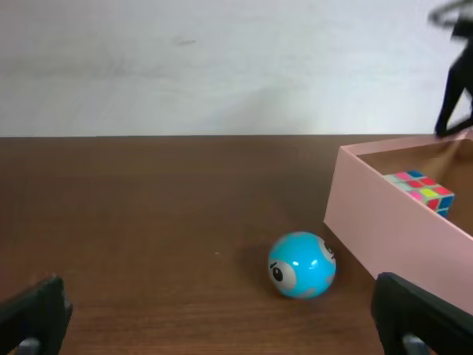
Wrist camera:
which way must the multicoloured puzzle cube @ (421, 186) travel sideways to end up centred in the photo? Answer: Left.
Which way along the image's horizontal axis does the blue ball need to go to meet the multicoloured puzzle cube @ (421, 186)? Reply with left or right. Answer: Right.
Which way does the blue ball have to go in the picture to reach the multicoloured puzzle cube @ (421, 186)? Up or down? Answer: Up.
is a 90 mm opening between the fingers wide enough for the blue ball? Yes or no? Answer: Yes.
